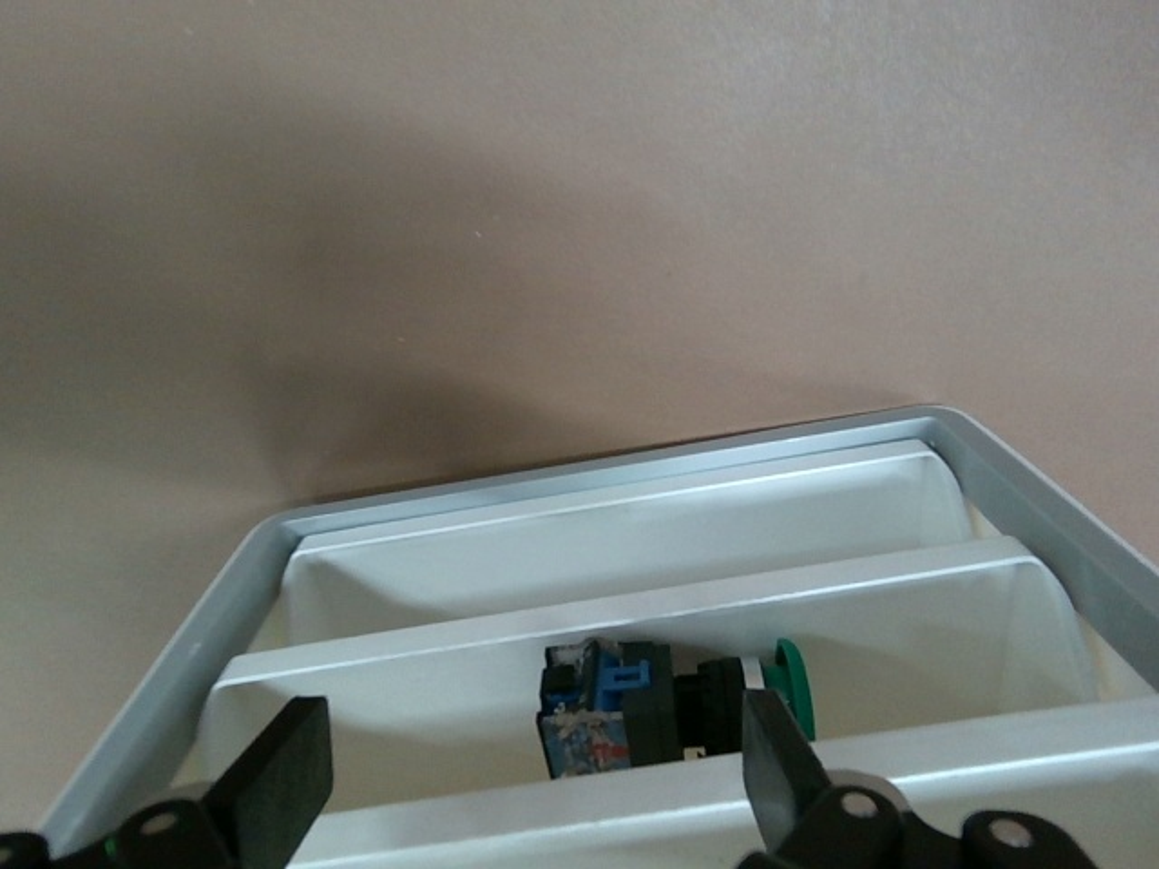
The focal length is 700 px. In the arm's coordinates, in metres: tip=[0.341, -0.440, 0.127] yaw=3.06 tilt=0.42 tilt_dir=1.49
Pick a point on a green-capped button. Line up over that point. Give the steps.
Green-capped button: at (678, 708)
Going straight down, the gripper lands at: (557, 437)
Gap right in the picture ≈ 0.036 m
Gap up in the picture ≈ -0.024 m
Picture right, in the arm's axes = (cos(yaw), sin(yaw)) = (cos(3.06), sin(3.06)) = (-0.997, 0.082)
Picture up, in the arm's axes = (-sin(yaw), cos(yaw)) = (-0.082, -0.997)
Move = gap right × picture right + gap up × picture up = 0.036 × (-0.997, 0.082) + (-0.024) × (-0.082, -0.997) = (-0.034, 0.027) m
Goal = tip + move = (0.341, -0.440) + (-0.034, 0.027) = (0.307, -0.413) m
Distance to move = √((-0.034)² + 0.027²) = 0.043 m
Lined up to begin with (within 0.02 m)? 0.043 ≥ 0.02, so no
